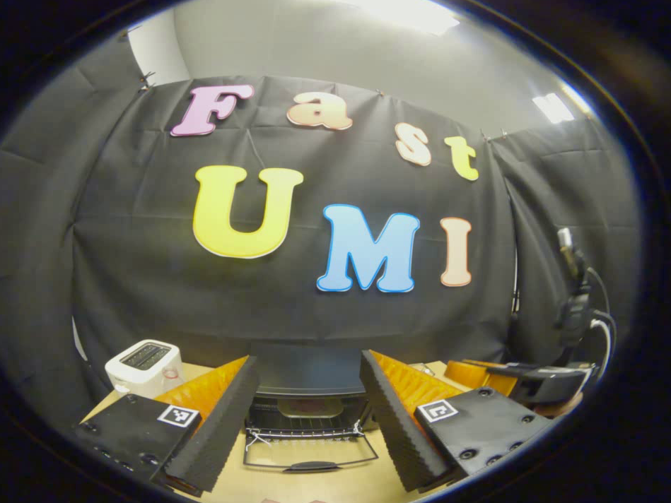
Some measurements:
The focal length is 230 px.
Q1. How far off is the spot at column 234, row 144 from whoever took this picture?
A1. The spot at column 234, row 144 sits about 0.651 m away.

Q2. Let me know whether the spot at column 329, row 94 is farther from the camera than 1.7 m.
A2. Nope

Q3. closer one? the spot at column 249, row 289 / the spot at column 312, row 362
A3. The spot at column 312, row 362 is the nearer one.

